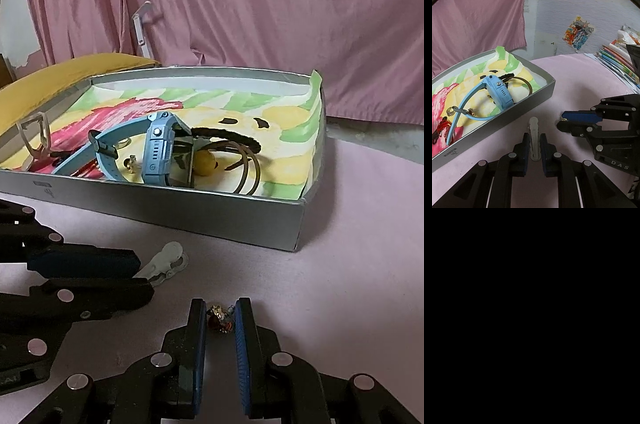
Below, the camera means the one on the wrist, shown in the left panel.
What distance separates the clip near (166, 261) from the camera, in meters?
0.141 m
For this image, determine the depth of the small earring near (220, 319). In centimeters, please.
11.4 cm
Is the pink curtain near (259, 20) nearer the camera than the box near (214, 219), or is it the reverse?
The box
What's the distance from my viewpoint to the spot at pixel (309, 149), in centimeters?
19.8 cm
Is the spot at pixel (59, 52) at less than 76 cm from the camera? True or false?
False
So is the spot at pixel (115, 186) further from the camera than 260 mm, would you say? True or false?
False
